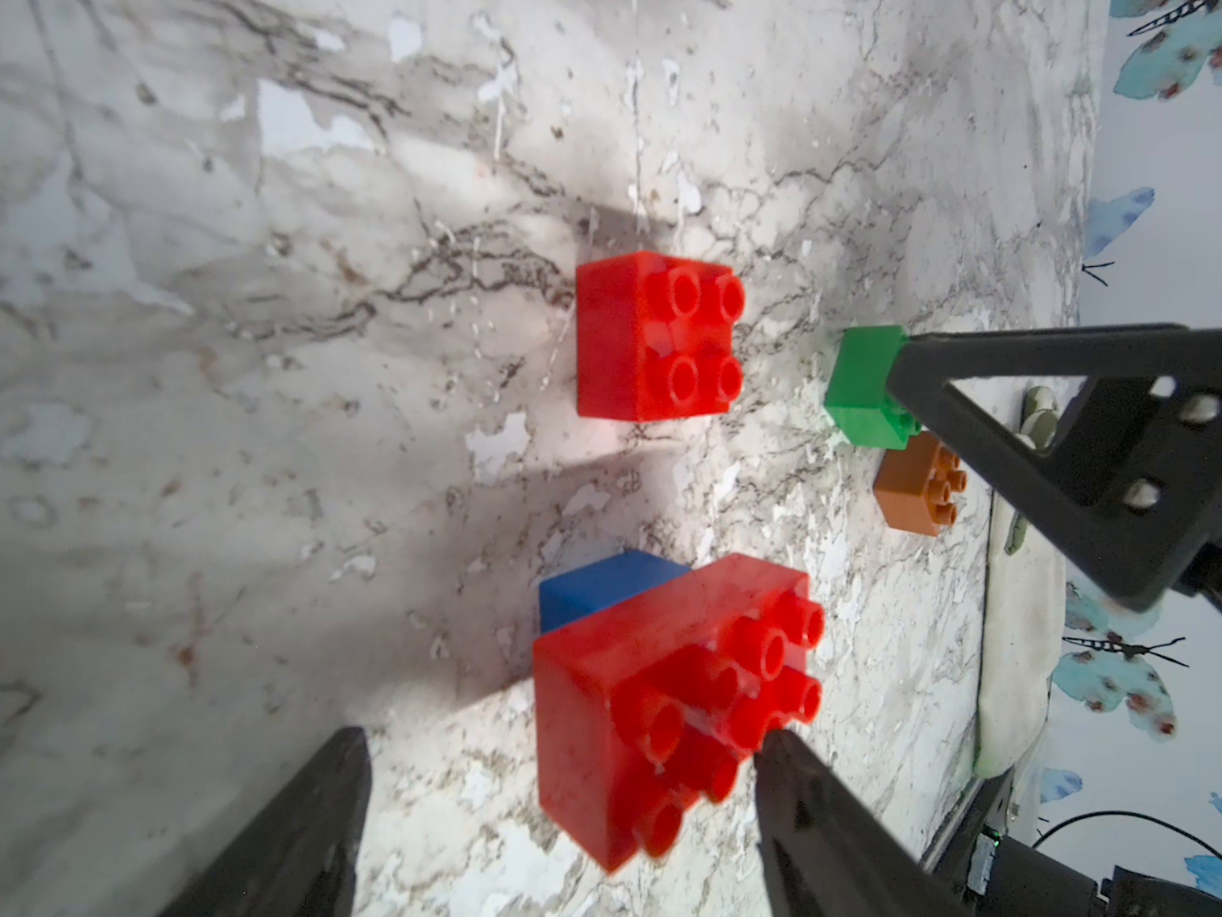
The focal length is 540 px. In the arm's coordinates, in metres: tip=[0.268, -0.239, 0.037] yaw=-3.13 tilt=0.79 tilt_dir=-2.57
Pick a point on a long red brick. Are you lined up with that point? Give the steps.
Long red brick: at (672, 702)
Spot straight below the gripper: (558, 750)
Error right in the picture ≈ 0.007 m
Error up in the picture ≈ 0.013 m
Picture right, in the arm's axes = (cos(yaw), sin(yaw)) = (cos(-3.13), sin(-3.13)) = (-1.000, -0.012)
Picture up, in the arm's axes = (-sin(yaw), cos(yaw)) = (0.012, -1.000)
Move = error right · picture right + error up · picture up = 0.007 · (-1.000, -0.012) + 0.013 · (0.012, -1.000) = (-0.007, -0.013) m
Target = tip + move = (0.268, -0.239) + (-0.007, -0.013) = (0.261, -0.252) m
Distance to move = √((-0.007)² + (-0.013)²) = 0.015 m
Lined up (within 0.02 m)? 0.015 < 0.02, so yes
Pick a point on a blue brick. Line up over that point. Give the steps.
Blue brick: at (606, 590)
Spot straight below the gripper: (558, 750)
Error right in the picture ≈ 0.022 m
Error up in the picture ≈ 0.020 m
Picture right, in the arm's axes = (cos(yaw), sin(yaw)) = (cos(-3.13), sin(-3.13)) = (-1.000, -0.012)
Picture up, in the arm's axes = (-sin(yaw), cos(yaw)) = (0.012, -1.000)
Move = error right · picture right + error up · picture up = 0.022 · (-1.000, -0.012) + 0.020 · (0.012, -1.000) = (-0.022, -0.020) m
Target = tip + move = (0.268, -0.239) + (-0.022, -0.020) = (0.246, -0.259) m
Distance to move = √((-0.022)² + (-0.020)²) = 0.030 m
Already lined up (within 0.02 m)? 0.030 ≥ 0.02, so no
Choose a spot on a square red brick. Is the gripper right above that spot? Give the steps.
Square red brick: at (651, 335)
Spot straight below the gripper: (558, 750)
Error right in the picture ≈ 0.026 m
Error up in the picture ≈ 0.070 m
Picture right, in the arm's axes = (cos(yaw), sin(yaw)) = (cos(-3.13), sin(-3.13)) = (-1.000, -0.012)
Picture up, in the arm's axes = (-sin(yaw), cos(yaw)) = (0.012, -1.000)
Move = error right · picture right + error up · picture up = 0.026 · (-1.000, -0.012) + 0.070 · (0.012, -1.000) = (-0.025, -0.070) m
Target = tip + move = (0.268, -0.239) + (-0.025, -0.070) = (0.243, -0.309) m
Distance to move = √((-0.025)² + (-0.070)²) = 0.074 m
Lined up (within 0.02 m)? 0.074 ≥ 0.02, so no
